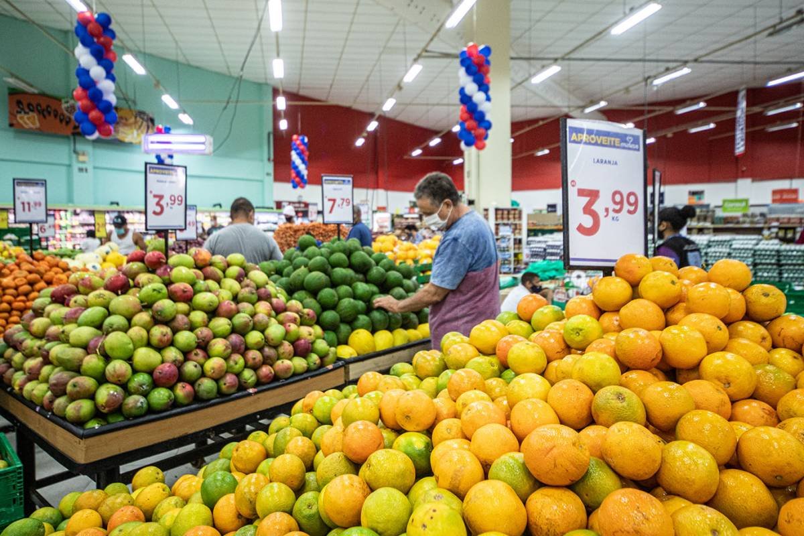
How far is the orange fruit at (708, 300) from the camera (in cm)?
139.9
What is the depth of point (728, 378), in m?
1.216
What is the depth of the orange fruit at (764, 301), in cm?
148.8
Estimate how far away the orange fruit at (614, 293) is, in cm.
158.0
